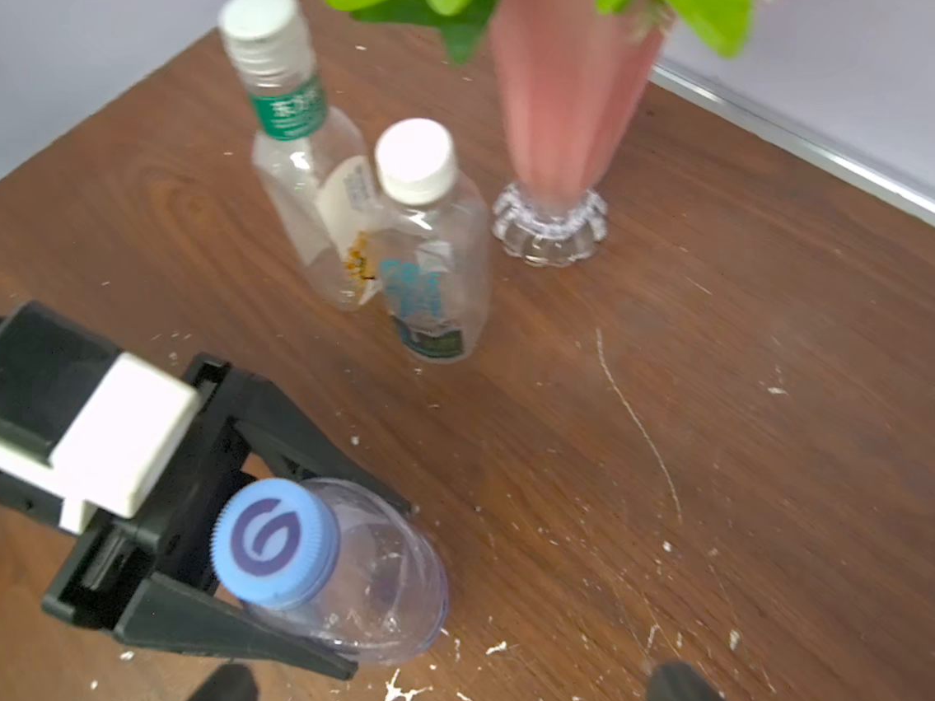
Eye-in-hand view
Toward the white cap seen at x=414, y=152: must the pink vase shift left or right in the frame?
left
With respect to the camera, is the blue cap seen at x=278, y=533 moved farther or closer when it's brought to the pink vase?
farther
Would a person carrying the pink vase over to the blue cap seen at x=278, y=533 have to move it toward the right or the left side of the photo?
left
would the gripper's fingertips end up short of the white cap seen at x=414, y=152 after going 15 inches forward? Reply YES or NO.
NO
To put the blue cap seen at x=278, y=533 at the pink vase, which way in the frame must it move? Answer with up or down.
up
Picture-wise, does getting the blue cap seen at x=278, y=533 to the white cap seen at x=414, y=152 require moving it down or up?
up
